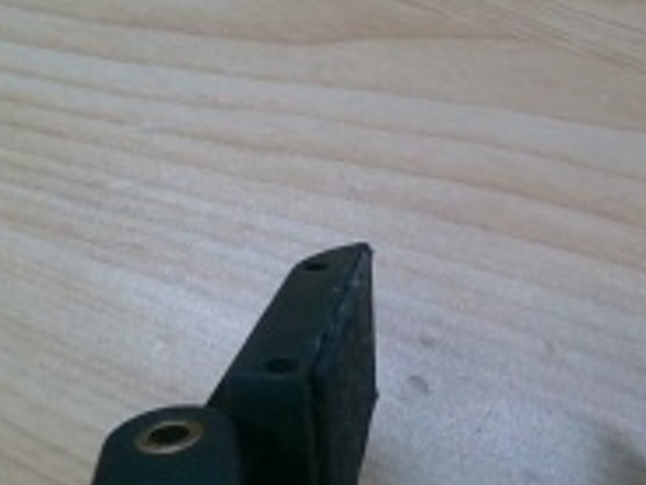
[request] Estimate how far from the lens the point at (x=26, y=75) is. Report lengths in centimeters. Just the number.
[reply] 16.9
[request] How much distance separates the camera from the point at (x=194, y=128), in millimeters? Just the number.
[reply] 157
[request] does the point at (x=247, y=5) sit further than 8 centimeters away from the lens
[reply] yes
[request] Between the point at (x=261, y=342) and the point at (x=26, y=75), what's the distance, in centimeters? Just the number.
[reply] 11.4
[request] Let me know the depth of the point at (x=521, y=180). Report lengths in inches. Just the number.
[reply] 5.7
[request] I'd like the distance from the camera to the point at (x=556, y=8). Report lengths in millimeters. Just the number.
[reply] 173
